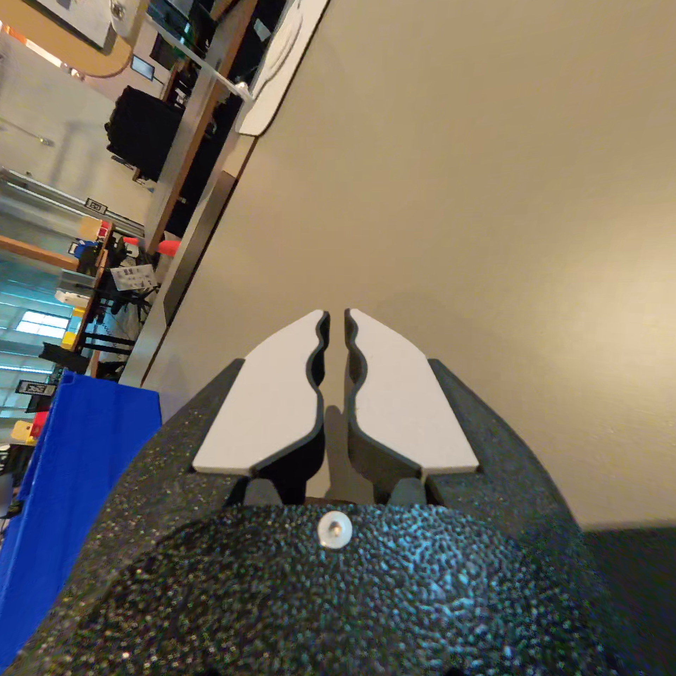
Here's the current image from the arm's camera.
1. How much distance separates the camera from point column 112, row 565, in metres? Round it. Answer in JSON.
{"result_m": 0.05}
2. What is the depth value of point column 189, row 130, in metres? Round it. Answer in JSON.
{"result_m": 1.45}
3. Which is nearer to the camera, would you say: point column 433, row 198 or point column 163, row 673? Answer in JSON.
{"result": "point column 163, row 673"}
4. Tell me the distance from the viewpoint to point column 666, row 613. In metres, please. Round it. Answer in JSON.
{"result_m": 0.07}
